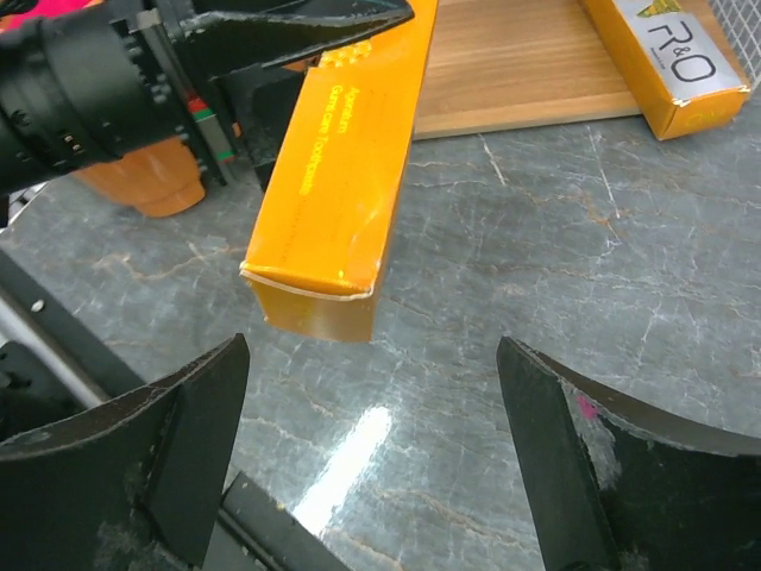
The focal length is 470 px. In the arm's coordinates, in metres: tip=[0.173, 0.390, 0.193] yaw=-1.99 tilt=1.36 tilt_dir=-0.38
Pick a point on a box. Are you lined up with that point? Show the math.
Box: at (313, 267)
Going straight down, the gripper lands at: (424, 444)
Gap right in the picture ≈ -0.014 m
Gap up in the picture ≈ 0.019 m
Picture right, in the arm's axes = (cos(yaw), sin(yaw)) = (cos(-1.99), sin(-1.99)) = (-0.407, -0.913)
Picture up, in the arm's axes = (-sin(yaw), cos(yaw)) = (0.913, -0.407)
Move = gap right * picture right + gap up * picture up = -0.014 * (-0.407, -0.913) + 0.019 * (0.913, -0.407) = (0.023, 0.005) m
Target = tip + move = (0.173, 0.390) + (0.023, 0.005) = (0.196, 0.395) m
Length of the move = sqrt(0.023^2 + 0.005^2) = 0.024 m
Lined up (within 0.02 m)? 0.024 >= 0.02, so no
